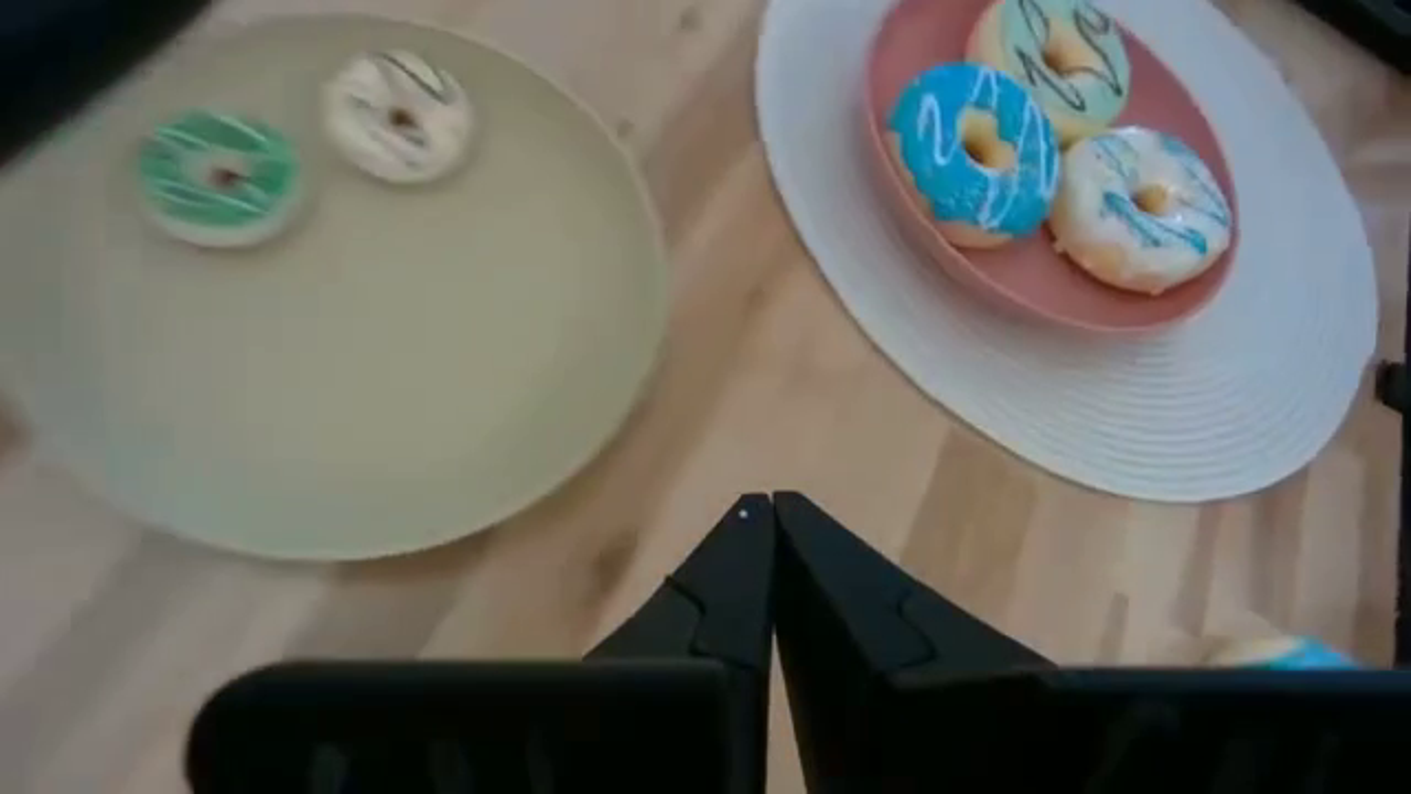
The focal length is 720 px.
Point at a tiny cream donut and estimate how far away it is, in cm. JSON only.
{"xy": [1143, 221], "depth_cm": 31.2}
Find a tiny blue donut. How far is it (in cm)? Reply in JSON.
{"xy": [973, 135], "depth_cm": 30.5}
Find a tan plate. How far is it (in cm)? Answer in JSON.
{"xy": [325, 393], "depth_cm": 22.9}
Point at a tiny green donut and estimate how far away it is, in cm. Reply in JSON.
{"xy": [217, 162], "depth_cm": 23.1}
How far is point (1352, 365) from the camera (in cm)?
37.5
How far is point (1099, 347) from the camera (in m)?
0.331
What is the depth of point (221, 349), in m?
0.225
